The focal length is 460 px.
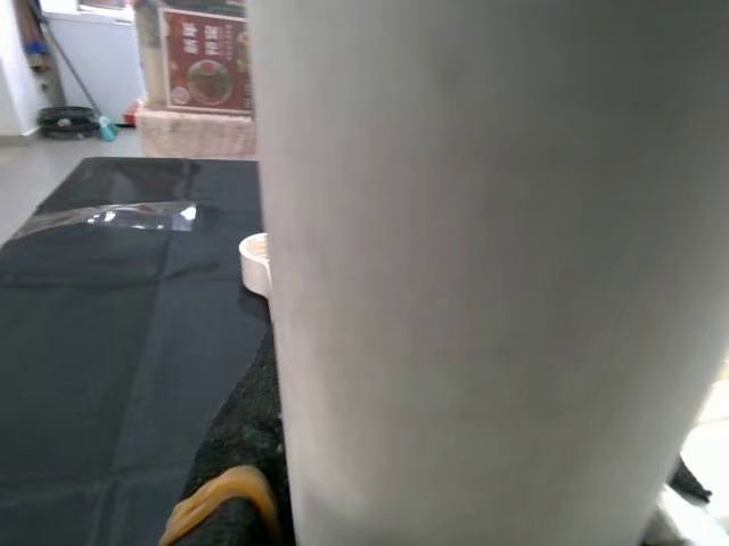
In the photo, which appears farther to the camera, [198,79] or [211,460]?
[198,79]

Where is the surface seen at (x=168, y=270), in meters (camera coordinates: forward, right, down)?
(0.415, -0.178, 0.001)

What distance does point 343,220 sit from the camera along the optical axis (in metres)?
0.048

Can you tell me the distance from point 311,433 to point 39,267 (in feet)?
1.428

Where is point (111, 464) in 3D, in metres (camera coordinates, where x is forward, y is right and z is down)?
(0.244, -0.135, 0.104)

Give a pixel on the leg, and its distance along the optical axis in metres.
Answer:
(480,283), 0.046 metres

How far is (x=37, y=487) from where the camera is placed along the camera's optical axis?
229 millimetres

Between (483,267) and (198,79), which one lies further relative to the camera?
(198,79)

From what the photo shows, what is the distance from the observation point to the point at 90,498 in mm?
227

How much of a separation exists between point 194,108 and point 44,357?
32.19 inches

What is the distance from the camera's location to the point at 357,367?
2.11 inches

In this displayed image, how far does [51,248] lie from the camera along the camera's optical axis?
42.5 centimetres

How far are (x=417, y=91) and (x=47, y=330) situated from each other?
37.7 cm

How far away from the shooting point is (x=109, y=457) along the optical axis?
248 mm

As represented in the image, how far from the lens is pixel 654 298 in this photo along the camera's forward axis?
44mm

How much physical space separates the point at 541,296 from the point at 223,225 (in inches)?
19.40

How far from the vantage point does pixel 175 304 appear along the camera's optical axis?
37.3cm

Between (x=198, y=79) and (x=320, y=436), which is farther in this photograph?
(x=198, y=79)
